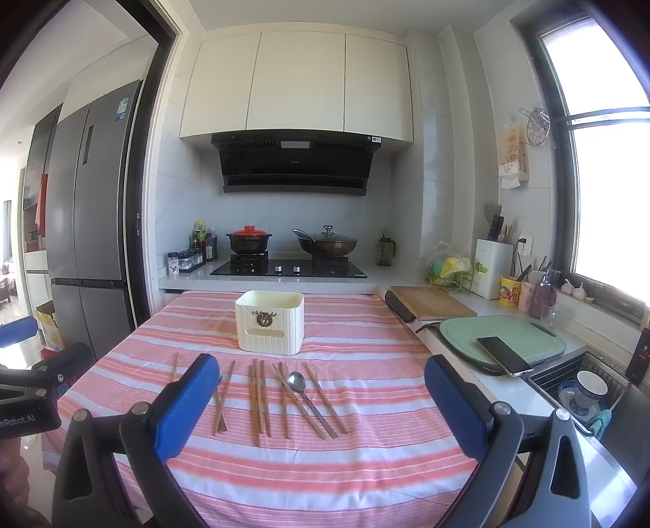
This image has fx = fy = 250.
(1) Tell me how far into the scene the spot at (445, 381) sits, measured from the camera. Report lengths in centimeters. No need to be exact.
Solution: 9
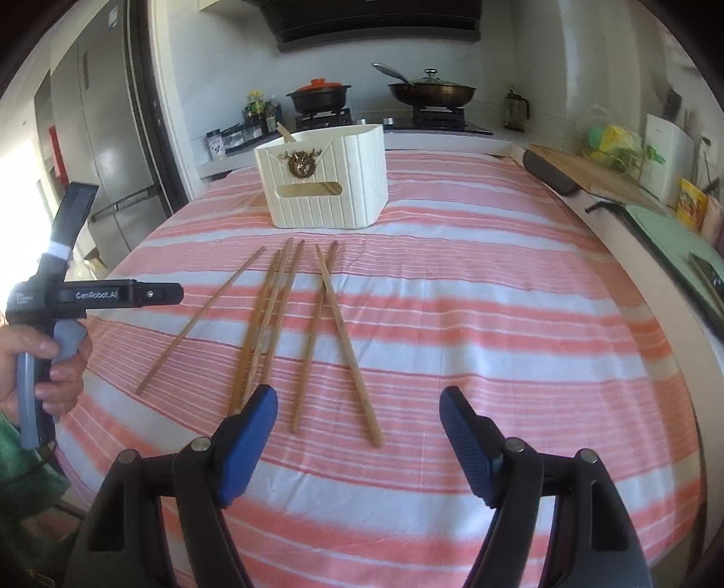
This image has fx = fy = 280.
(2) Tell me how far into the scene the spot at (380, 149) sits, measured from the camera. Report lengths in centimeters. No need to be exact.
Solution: 33
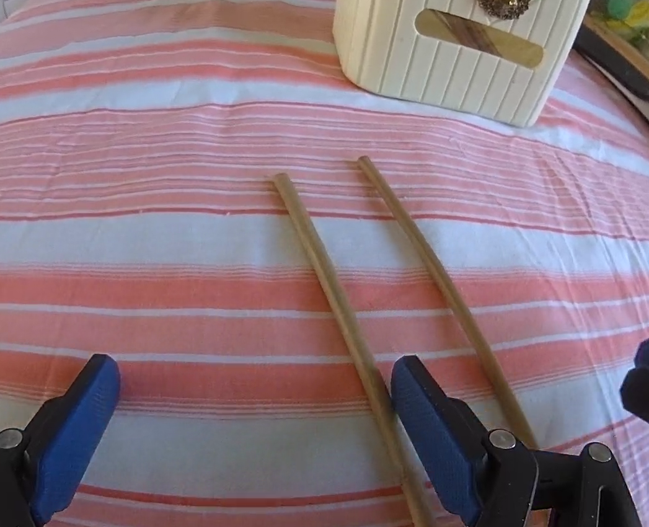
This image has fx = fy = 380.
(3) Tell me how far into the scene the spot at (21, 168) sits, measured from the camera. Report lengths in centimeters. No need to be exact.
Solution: 14
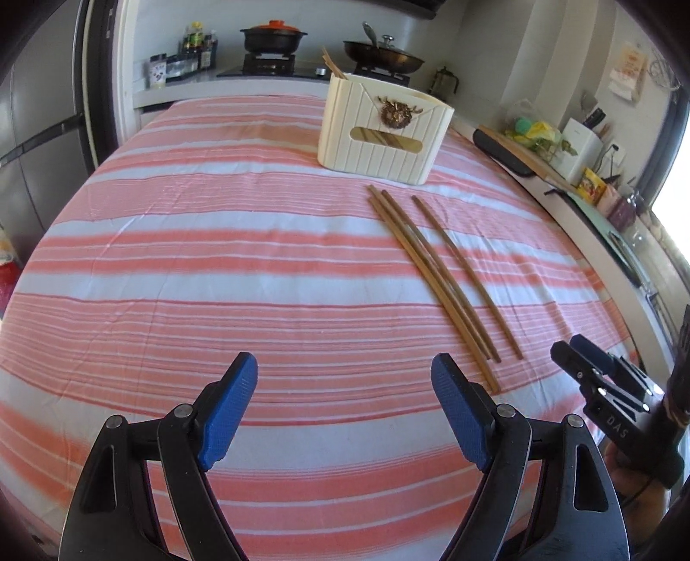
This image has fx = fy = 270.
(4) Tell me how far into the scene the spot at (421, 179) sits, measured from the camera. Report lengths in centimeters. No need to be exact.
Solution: 35
